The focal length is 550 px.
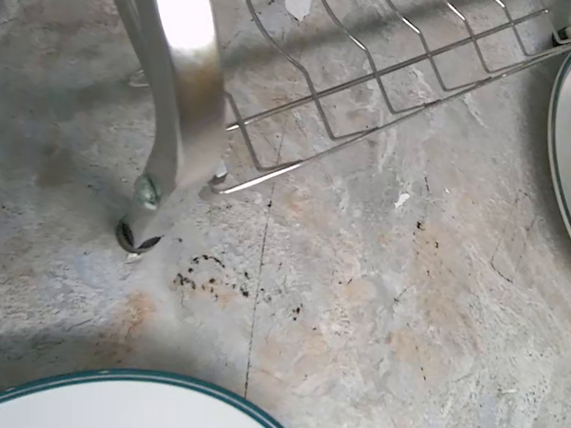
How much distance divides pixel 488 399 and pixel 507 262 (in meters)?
0.071

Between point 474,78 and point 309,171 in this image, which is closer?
point 309,171

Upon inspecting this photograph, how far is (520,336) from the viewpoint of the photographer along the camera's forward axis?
1.016 ft

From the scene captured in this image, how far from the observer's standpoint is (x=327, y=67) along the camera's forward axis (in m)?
0.289

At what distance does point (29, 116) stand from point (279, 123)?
0.101m

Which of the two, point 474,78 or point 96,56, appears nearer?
point 96,56

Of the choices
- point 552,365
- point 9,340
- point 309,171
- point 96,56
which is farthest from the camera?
point 552,365

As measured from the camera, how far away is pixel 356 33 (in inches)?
11.78

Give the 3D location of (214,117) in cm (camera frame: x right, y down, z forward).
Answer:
(-1.4, -2.0, 12.7)

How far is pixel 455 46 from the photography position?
12.80 inches

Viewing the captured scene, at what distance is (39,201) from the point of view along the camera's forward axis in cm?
23.5

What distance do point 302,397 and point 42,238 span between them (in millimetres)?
121

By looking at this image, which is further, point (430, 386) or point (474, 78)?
point (474, 78)

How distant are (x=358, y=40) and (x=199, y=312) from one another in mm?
154

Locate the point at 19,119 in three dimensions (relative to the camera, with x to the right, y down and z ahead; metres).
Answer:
(-0.097, -0.035, 0.236)

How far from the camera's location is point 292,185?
0.894 feet

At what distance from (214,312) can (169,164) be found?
0.122 metres

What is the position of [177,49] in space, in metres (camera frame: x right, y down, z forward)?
(-0.020, -0.031, 0.115)

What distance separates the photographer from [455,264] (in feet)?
0.984

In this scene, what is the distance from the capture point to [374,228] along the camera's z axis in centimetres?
28.5

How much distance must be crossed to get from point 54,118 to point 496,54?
25.3cm

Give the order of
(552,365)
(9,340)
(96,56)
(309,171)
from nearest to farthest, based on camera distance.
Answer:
(9,340) < (96,56) < (309,171) < (552,365)

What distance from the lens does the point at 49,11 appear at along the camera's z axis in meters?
0.245
